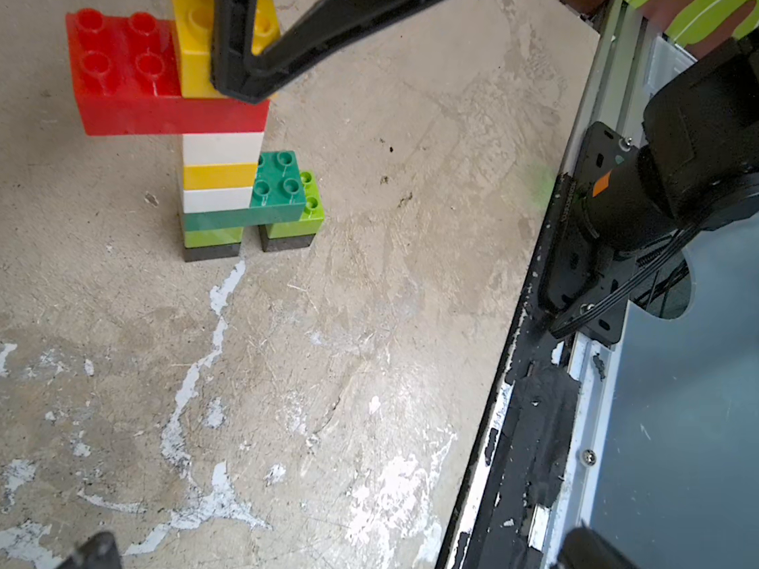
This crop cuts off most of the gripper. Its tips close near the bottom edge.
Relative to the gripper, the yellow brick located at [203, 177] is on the left.
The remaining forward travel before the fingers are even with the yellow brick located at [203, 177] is 13.2cm.
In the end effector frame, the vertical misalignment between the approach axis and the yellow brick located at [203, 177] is 4.5cm up.
